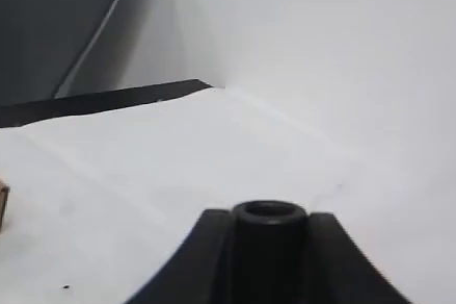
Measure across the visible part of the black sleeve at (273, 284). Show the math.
Physical span ~ 1.6 cm
Edge pixels: (230, 283), (305, 286)
Span in pixels = sqrt((305 - 230)**2 + (286 - 283)**2) = 75 px
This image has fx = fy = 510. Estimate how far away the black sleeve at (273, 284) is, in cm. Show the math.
Distance = focal length * physical span / span in pixels = 510 * 1.6 / 75 = 10.9 cm
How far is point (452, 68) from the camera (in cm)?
69.0
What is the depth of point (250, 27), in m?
0.852
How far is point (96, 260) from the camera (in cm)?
40.3
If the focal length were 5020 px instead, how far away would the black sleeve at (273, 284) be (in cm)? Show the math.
Distance = focal length * physical span / span in pixels = 5020 * 1.6 / 75 = 107.1 cm
